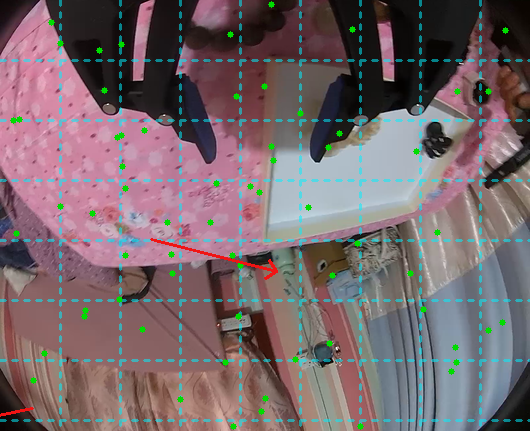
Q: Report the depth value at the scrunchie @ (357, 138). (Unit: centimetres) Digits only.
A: 18.0
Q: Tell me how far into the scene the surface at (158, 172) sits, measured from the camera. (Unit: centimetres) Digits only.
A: 18.2
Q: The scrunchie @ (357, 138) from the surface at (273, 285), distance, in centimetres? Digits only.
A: 95.2
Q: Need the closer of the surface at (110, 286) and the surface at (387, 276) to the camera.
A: surface at (110, 286)
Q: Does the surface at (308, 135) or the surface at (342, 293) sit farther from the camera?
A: surface at (342, 293)
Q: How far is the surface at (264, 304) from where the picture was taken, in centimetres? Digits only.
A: 95.9
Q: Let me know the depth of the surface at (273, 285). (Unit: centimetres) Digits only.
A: 101.8
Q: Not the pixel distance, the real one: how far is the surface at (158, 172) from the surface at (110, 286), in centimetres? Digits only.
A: 80.5
